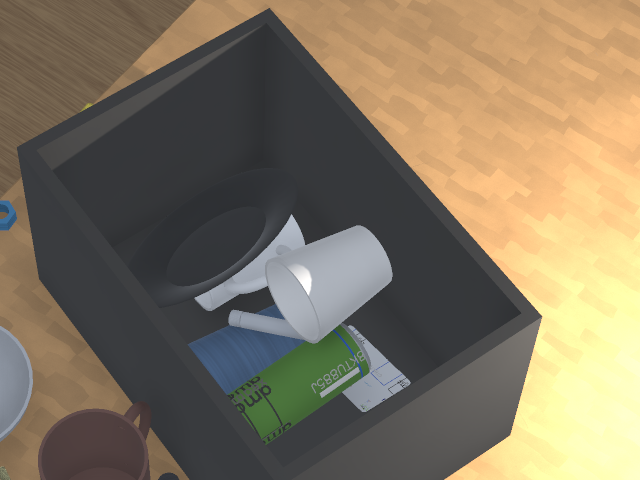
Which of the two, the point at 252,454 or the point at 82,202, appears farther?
the point at 82,202

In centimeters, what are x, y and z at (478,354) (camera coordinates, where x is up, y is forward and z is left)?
(-9.1, 157.6, -12.6)

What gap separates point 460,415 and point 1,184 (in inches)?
54.42

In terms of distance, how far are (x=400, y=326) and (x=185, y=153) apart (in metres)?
0.255

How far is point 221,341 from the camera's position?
5.685ft

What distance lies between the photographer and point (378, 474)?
1.635 m

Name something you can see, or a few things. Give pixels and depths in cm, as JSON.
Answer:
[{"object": "can", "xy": [301, 382], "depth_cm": 165.3}]

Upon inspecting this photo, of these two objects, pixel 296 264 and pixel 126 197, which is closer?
pixel 296 264

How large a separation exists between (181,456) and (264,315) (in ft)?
0.472

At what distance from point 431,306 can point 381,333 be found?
92mm

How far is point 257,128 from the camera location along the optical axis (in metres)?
1.872

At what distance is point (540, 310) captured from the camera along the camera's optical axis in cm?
185.3

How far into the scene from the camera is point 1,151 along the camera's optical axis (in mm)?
2917

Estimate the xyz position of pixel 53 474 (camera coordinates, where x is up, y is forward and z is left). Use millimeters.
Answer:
(-201, 1700, 229)

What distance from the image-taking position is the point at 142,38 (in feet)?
9.953

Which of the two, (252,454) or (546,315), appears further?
(546,315)

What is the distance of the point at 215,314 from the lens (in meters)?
1.835

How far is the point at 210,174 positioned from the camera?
1.882m
